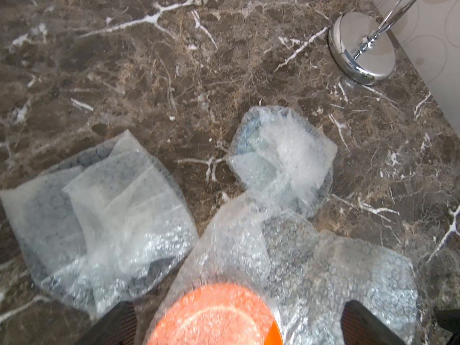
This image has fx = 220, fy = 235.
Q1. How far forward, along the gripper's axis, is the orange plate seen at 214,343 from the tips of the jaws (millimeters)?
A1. about 80 mm

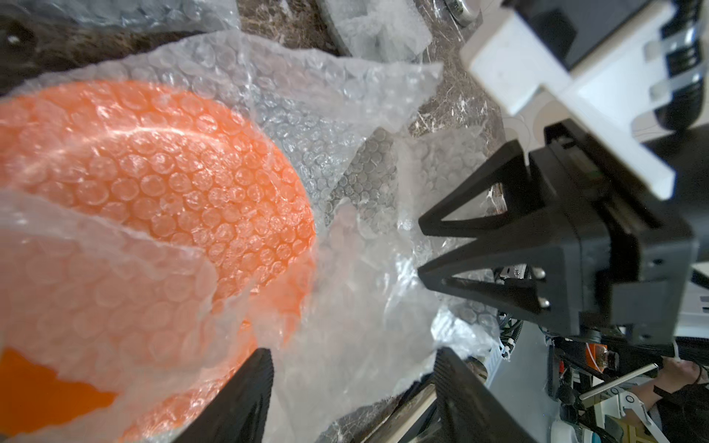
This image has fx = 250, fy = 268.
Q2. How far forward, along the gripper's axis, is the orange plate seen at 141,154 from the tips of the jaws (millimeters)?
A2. about 54 mm

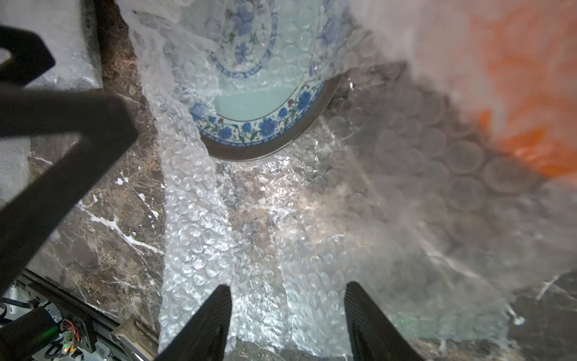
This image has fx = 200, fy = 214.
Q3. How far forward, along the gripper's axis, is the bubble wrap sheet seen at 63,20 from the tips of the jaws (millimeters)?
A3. about 131 mm

